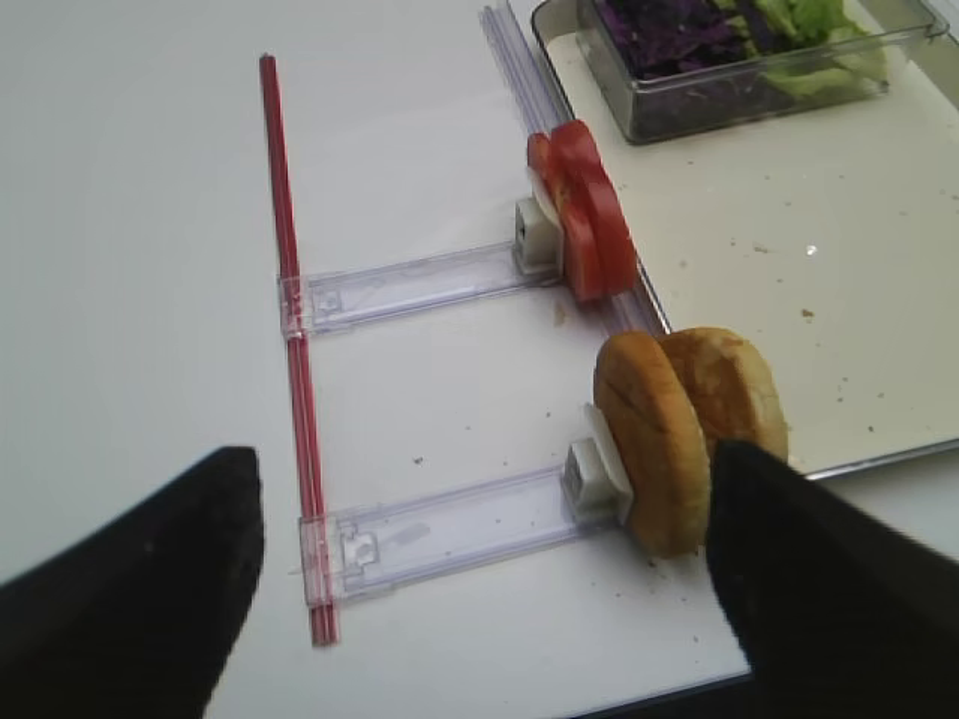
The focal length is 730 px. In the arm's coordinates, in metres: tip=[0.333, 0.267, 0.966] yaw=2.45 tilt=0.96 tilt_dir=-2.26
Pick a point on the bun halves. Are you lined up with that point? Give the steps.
Bun halves: at (684, 435)
Spot straight below the gripper: (486, 684)
Gap right in the picture ≈ 0.070 m
Gap up in the picture ≈ 0.064 m
Picture right, in the arm's axes = (cos(yaw), sin(yaw)) = (cos(2.45), sin(2.45)) = (-0.770, 0.638)
Picture up, in the arm's axes = (-sin(yaw), cos(yaw)) = (-0.638, -0.770)
Move = gap right * picture right + gap up * picture up = 0.070 * (-0.770, 0.638) + 0.064 * (-0.638, -0.770) = (-0.095, -0.005) m
Goal = tip + move = (0.333, 0.267) + (-0.095, -0.005) = (0.238, 0.262) m
Length of the move = sqrt((-0.095)^2 + (-0.005)^2) = 0.095 m
Lined up (within 0.02 m)? 0.095 >= 0.02, so no
